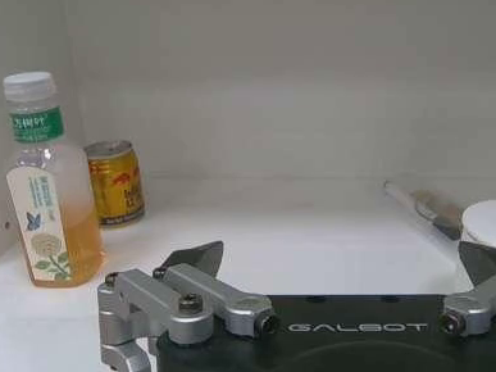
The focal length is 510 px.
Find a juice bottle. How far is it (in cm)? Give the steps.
Pixel: (48, 176)
Edges: (29, 74), (68, 286)
Apparent span = sqrt((68 - 29)^2 + (286 - 74)^2) = 216 px
Physical span ≈ 20.4 cm
Depth = focal length * physical span / apparent span = 510 * 20.4 / 216 = 48.2 cm
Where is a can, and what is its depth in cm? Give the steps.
Pixel: (113, 159)
Edges: (109, 141), (123, 223)
Apparent span = sqrt((123 - 109)^2 + (223 - 141)^2) = 83 px
Physical span ≈ 9.9 cm
Depth = focal length * physical span / apparent span = 510 * 9.9 / 83 = 60.8 cm
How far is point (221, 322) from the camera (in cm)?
13.3
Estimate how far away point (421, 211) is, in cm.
59.2
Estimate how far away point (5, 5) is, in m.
0.554
